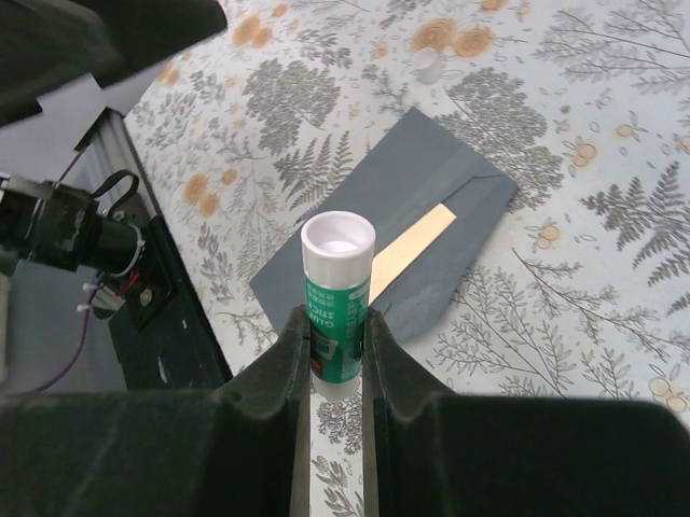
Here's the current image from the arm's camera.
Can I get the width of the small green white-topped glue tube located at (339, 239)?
Best guess: 1.8 cm.
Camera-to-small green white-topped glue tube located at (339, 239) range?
Maybe 11.6 cm.
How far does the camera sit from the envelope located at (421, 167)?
That's 34.0 cm.
